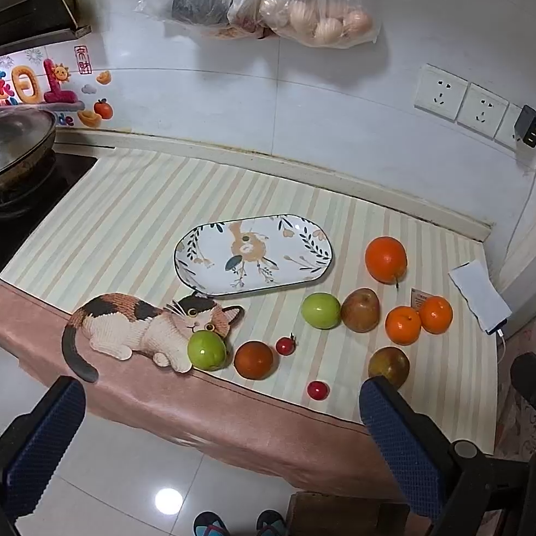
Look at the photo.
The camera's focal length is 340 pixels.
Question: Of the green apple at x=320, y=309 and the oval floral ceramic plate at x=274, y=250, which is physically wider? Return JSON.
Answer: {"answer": "oval floral ceramic plate"}

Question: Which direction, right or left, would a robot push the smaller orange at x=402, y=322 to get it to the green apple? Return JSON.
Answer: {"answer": "left"}

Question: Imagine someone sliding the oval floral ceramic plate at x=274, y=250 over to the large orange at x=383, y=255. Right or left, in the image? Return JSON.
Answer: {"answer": "right"}

